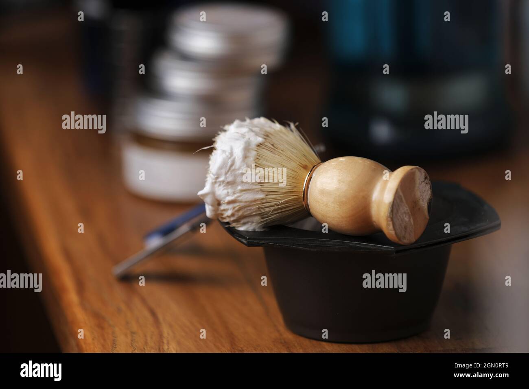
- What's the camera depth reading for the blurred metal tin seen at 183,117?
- 67.4 cm
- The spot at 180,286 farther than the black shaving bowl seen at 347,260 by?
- 10.4 cm
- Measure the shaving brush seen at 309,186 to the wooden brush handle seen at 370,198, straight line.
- 3.2 cm
